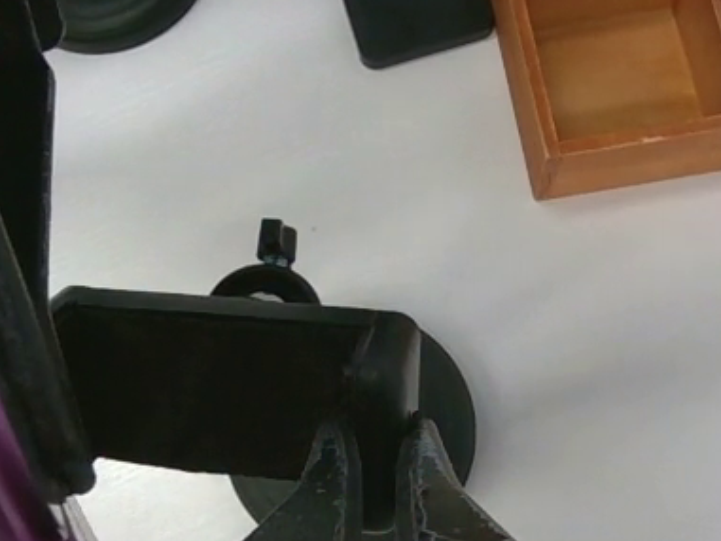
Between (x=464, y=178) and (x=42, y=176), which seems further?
(x=464, y=178)

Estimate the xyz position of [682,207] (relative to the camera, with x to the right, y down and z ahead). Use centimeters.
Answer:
(15.3, -3.0, 38.5)

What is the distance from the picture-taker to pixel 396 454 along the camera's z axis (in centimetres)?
12.4

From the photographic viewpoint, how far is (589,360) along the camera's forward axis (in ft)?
1.20

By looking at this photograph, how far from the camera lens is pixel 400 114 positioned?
413 mm

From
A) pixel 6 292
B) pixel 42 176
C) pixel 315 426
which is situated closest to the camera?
pixel 6 292

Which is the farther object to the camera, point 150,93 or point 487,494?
point 150,93

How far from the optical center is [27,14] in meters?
0.13

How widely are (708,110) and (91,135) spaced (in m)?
0.30

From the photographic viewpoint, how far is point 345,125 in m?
0.41

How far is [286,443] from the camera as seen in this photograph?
0.15 meters

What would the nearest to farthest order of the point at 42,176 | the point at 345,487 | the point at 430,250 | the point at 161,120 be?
the point at 345,487, the point at 42,176, the point at 430,250, the point at 161,120

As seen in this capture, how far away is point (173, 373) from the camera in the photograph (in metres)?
0.15

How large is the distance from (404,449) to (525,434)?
0.25 metres

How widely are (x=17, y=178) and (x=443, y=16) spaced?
1.086ft

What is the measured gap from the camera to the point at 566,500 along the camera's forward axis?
349 mm

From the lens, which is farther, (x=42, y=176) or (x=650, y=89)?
(x=650, y=89)

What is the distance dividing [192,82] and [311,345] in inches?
12.28

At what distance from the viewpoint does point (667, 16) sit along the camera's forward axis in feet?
1.35

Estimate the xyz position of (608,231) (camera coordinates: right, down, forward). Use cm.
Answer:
(11.7, -1.8, 38.5)

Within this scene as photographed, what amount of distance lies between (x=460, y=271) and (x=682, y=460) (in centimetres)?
13.1

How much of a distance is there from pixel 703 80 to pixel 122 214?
286 millimetres

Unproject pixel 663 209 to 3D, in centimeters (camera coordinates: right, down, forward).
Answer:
(14.4, -2.9, 38.5)
